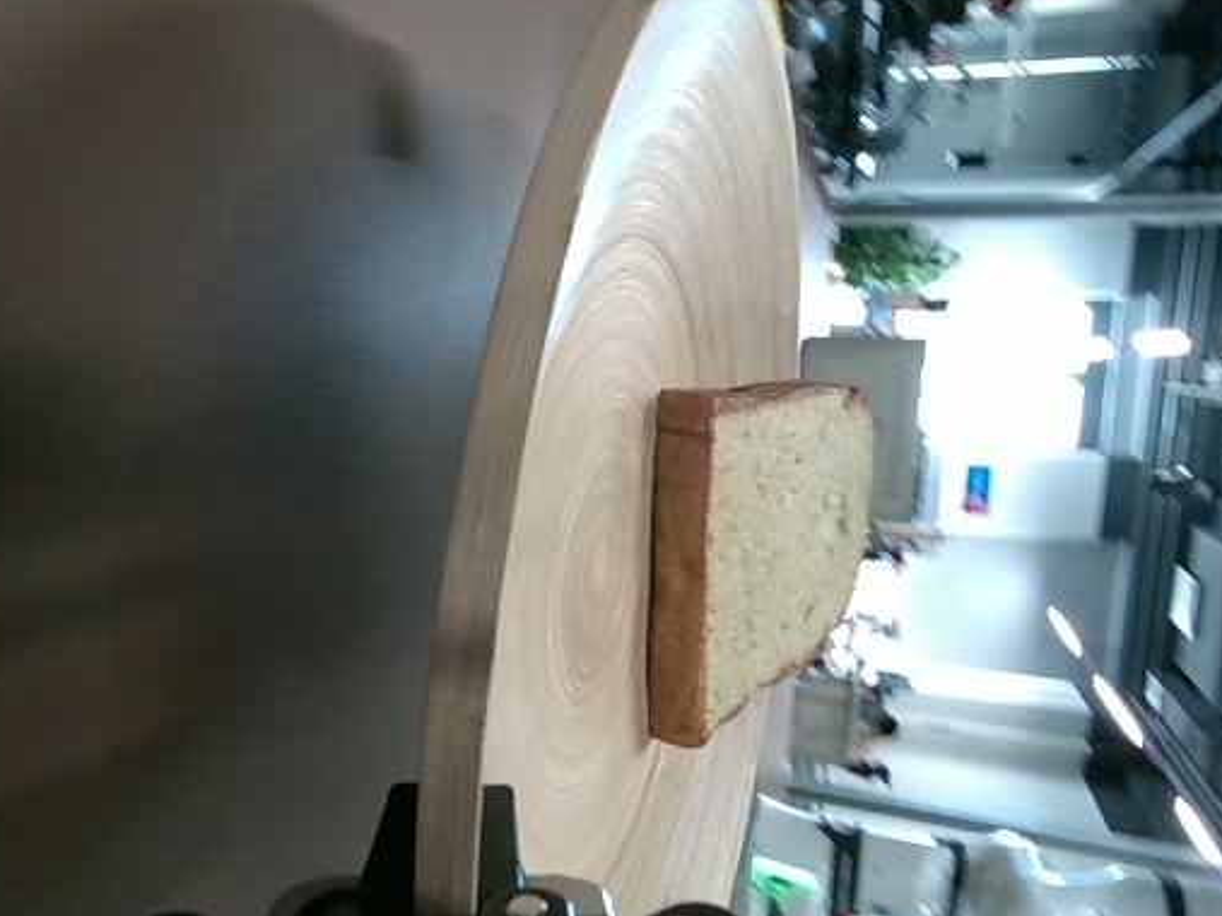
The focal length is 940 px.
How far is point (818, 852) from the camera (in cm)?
124.3
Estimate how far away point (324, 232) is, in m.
0.225
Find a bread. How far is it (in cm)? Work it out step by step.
Location: (760, 500)
Edges: (755, 690), (765, 387)
Span in pixels = √((765 - 755)² + (690 - 387)²) = 303 px
Actual span ≈ 10.5 cm
Depth = focal length × actual span / span in pixels = 940 × 10.5 / 303 = 32.6 cm
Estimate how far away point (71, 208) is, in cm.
15.5
